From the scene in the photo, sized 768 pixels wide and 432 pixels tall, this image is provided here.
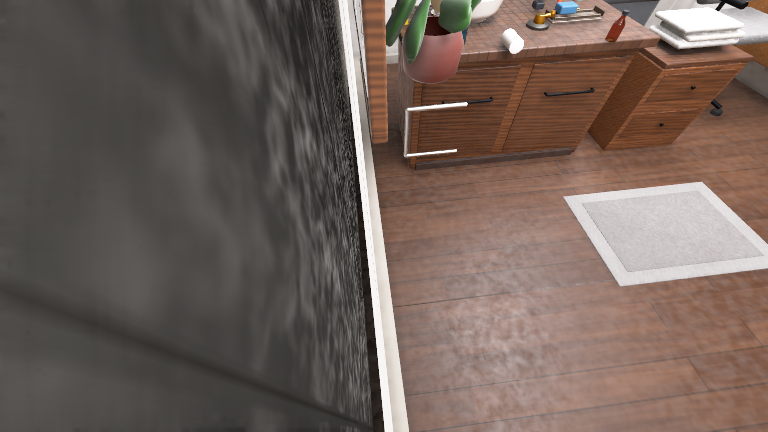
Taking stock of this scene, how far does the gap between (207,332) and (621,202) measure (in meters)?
2.325

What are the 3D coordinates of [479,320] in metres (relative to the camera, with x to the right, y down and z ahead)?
(0.469, 0.514, 1.444)

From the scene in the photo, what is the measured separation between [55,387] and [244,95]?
0.625ft

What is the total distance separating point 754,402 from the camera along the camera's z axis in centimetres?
121.4

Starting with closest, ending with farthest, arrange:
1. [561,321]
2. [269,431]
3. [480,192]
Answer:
[269,431] → [561,321] → [480,192]

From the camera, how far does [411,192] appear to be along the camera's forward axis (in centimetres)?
195.7

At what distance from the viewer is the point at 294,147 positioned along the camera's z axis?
348 millimetres

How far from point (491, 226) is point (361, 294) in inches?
35.67

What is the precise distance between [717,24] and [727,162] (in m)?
0.979

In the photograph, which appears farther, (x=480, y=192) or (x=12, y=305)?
(x=480, y=192)

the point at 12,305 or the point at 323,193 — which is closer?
the point at 12,305

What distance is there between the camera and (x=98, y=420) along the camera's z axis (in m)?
0.081

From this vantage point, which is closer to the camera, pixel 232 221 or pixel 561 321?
pixel 232 221

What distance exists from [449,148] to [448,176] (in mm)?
192

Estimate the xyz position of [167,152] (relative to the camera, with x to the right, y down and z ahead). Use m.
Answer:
(-0.090, -0.026, 0.121)

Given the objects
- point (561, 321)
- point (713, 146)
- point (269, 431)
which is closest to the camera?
point (269, 431)

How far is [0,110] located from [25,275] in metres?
0.038

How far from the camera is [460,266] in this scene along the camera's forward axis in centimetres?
162.2

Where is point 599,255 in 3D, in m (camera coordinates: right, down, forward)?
(1.202, 0.220, 1.639)

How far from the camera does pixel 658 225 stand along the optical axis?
1.733 meters

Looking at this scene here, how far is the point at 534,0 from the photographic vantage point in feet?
5.587

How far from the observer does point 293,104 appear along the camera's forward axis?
36.7 centimetres

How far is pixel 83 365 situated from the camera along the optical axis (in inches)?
3.09
